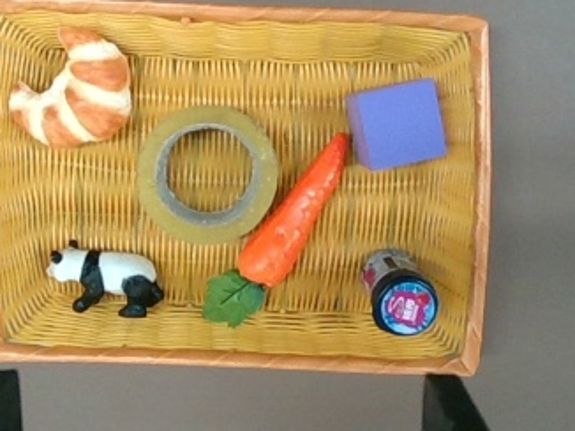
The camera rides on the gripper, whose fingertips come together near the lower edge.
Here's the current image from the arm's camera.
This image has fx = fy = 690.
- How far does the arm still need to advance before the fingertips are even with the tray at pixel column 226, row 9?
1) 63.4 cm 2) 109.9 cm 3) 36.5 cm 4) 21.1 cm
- 3
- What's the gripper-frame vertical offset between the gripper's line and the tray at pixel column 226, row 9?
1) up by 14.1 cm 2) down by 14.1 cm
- 1
